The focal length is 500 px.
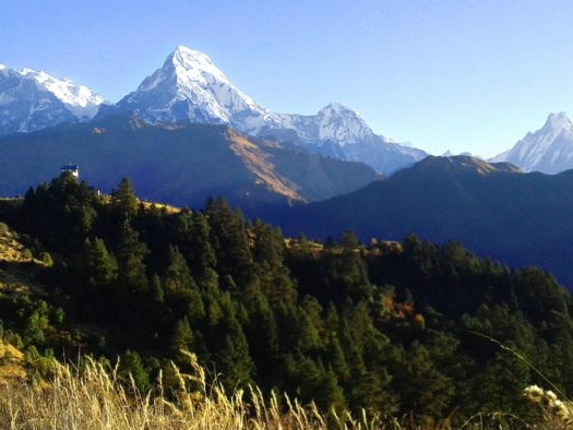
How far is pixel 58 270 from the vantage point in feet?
155

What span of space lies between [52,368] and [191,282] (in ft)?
139

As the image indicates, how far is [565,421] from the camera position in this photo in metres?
3.17

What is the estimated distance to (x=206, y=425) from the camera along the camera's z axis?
3969 millimetres

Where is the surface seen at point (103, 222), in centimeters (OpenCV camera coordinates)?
(-2347, 93, 6381)

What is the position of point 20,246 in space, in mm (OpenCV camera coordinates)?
(-28302, 3325, 52793)

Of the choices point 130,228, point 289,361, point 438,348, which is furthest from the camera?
point 130,228

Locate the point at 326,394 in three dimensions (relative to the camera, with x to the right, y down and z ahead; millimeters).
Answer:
(2230, 9971, 27943)

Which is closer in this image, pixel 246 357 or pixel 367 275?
pixel 246 357

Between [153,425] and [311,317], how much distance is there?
43420 mm

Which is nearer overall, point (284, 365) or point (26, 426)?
point (26, 426)

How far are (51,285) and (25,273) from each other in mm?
3157

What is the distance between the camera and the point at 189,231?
64.7 metres

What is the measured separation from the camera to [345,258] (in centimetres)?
7007

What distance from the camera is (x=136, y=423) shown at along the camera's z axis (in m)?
3.88

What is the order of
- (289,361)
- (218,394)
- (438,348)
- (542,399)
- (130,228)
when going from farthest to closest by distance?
(130,228)
(438,348)
(289,361)
(218,394)
(542,399)

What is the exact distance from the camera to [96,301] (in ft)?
144

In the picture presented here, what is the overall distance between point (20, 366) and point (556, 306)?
71.4 meters

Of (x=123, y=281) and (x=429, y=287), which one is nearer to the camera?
(x=123, y=281)

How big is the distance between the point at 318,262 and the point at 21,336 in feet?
141

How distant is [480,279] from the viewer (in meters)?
78.2

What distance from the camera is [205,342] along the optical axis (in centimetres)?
3796

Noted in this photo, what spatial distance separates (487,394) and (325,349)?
1322 cm
